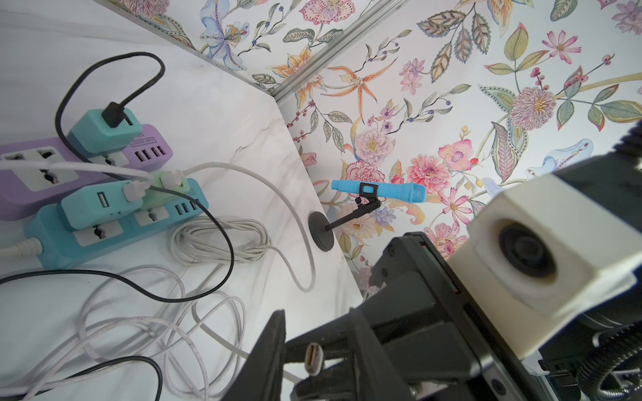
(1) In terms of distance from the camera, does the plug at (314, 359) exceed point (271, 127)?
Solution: no
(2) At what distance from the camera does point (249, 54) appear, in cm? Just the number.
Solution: 63.2
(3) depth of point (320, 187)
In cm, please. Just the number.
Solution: 82.4
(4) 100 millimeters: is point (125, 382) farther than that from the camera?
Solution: yes
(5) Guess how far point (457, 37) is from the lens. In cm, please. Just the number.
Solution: 63.4
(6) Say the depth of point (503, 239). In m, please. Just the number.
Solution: 0.078
